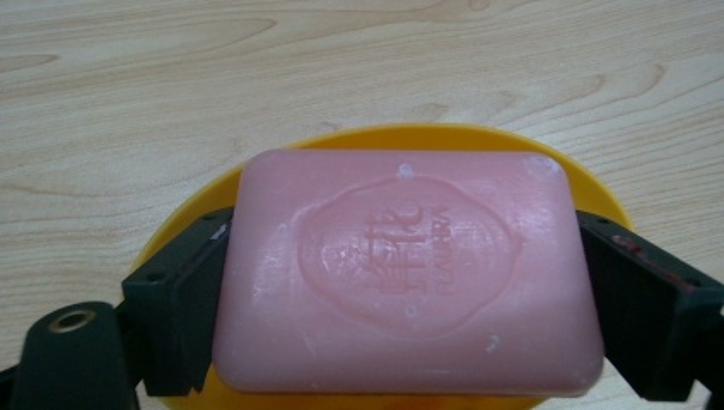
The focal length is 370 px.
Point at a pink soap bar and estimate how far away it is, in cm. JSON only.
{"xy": [405, 287], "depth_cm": 7.2}
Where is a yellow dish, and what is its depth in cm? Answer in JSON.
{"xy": [432, 137], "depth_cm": 10.3}
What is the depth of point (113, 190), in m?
0.15
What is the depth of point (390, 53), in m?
0.18
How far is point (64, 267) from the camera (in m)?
0.14
